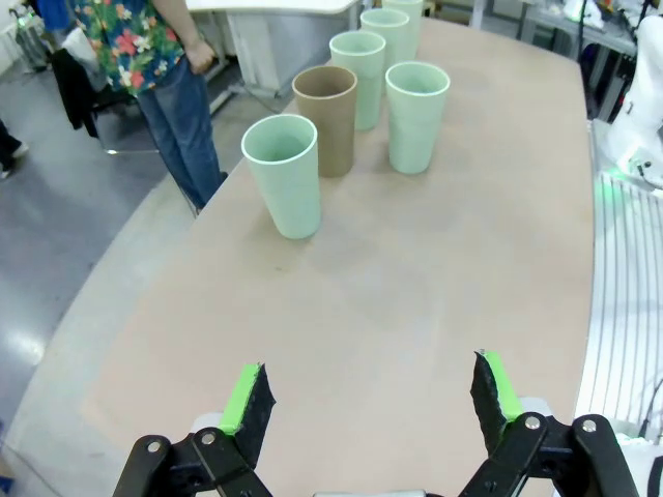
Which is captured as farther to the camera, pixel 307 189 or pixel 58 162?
pixel 58 162

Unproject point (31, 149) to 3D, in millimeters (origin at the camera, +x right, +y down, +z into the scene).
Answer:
(-2532, -885, 2345)

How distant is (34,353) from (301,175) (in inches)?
72.91

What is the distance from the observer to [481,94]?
0.70 meters

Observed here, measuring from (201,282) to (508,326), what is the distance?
41.9cm

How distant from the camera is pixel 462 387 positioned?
0.41 m

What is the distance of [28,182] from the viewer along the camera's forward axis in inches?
83.14

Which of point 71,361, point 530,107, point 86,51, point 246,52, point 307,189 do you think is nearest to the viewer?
point 307,189

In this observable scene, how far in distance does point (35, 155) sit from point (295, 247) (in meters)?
3.04

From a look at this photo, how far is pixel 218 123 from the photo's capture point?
217.1 cm

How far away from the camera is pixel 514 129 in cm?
63.8

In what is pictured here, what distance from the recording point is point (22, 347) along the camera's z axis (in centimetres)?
142.7

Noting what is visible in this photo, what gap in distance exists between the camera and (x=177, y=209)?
1817 millimetres

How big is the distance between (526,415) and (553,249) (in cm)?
50.1

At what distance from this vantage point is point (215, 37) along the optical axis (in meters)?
2.38

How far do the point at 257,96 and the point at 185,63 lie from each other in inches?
51.69

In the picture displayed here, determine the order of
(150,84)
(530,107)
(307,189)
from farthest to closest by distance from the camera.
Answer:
(150,84), (530,107), (307,189)

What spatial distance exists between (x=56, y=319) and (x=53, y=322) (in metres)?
0.03

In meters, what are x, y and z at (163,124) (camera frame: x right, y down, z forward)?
(-0.627, -0.481, 1.238)

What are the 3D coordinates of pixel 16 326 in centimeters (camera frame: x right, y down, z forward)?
(-172.1, 39.2, 149.4)

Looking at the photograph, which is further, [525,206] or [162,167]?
[162,167]

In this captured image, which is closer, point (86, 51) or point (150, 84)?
point (150, 84)

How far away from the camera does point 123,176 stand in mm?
2004
